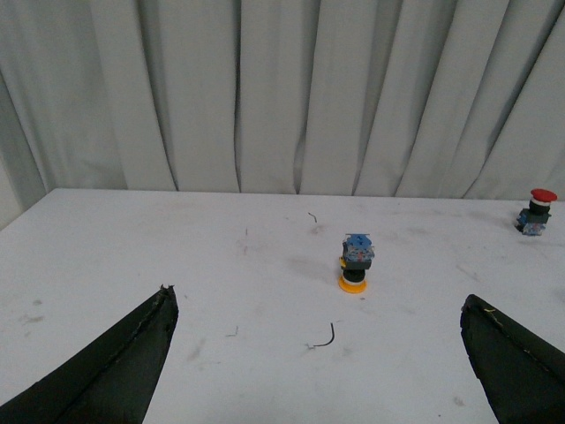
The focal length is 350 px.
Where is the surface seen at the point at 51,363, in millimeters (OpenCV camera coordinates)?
(-240, 152, 362)

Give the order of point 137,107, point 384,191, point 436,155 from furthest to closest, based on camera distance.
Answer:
point 384,191, point 436,155, point 137,107

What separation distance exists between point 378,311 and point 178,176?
17.29 inches

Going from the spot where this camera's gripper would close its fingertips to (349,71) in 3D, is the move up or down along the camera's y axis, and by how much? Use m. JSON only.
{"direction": "up", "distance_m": 0.251}

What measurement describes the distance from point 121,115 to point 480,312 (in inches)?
24.60

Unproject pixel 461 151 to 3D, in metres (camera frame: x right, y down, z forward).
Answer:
(0.325, -0.119, 0.638)

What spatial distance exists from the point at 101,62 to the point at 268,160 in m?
0.308

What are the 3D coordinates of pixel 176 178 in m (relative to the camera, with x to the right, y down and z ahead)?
(-0.207, -0.074, 0.682)

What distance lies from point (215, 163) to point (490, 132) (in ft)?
1.625

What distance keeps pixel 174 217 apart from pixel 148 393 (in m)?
0.554

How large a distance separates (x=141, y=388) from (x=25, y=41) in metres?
0.649

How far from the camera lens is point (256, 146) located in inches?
24.92

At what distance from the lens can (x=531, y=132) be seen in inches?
24.11

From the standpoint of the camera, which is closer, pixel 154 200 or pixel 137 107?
pixel 137 107

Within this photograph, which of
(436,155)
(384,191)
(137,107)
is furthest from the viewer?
(384,191)

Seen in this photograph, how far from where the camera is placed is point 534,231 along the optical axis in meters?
0.603

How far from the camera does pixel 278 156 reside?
648 mm

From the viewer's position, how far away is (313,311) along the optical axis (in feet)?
1.443

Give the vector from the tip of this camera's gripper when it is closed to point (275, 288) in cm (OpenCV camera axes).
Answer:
(-1.9, 7.4, 37.1)

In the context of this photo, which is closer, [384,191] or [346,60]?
[346,60]

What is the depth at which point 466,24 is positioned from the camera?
506 millimetres

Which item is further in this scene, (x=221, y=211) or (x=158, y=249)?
(x=221, y=211)

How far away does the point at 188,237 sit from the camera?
568 millimetres

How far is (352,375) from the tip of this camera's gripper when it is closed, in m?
0.305

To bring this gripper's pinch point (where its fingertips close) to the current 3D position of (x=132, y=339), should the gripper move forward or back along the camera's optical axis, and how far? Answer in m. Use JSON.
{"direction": "back", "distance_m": 0.026}

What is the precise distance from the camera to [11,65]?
1.803 feet

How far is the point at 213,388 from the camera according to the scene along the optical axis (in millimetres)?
345
